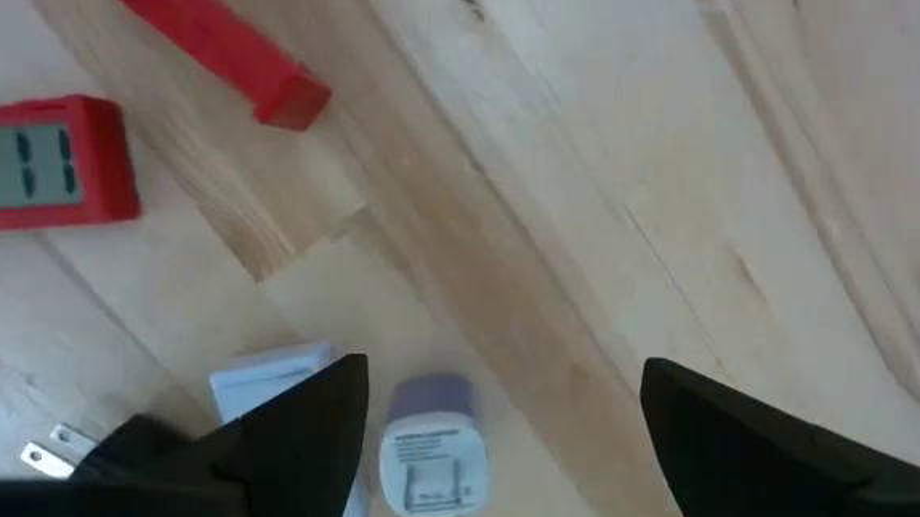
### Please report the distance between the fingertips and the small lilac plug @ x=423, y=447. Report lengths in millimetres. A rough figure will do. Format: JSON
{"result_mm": 46}

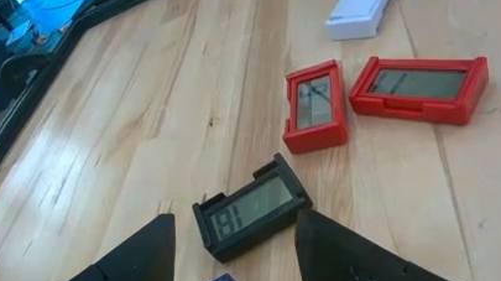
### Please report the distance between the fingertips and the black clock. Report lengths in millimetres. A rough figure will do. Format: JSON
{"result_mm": 114}

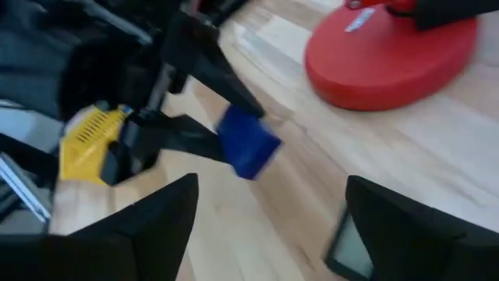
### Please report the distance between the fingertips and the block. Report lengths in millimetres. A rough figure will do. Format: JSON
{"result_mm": 57}

